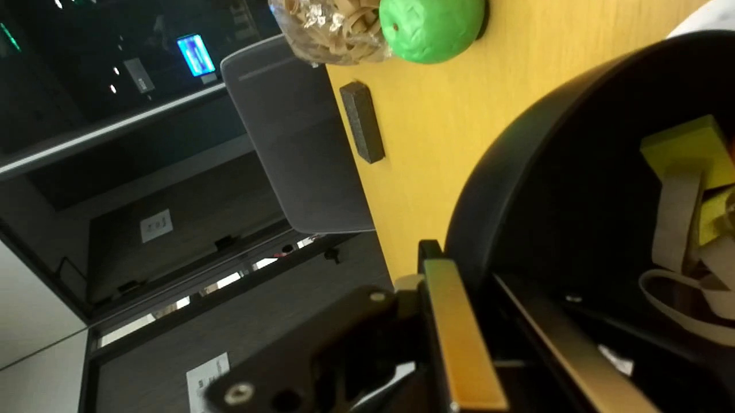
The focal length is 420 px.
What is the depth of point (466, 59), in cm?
38.7
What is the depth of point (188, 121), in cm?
405.6
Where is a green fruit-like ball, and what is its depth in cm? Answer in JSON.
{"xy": [429, 26], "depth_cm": 32.1}
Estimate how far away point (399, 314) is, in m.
0.119
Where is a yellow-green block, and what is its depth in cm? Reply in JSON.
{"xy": [672, 147], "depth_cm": 17.6}
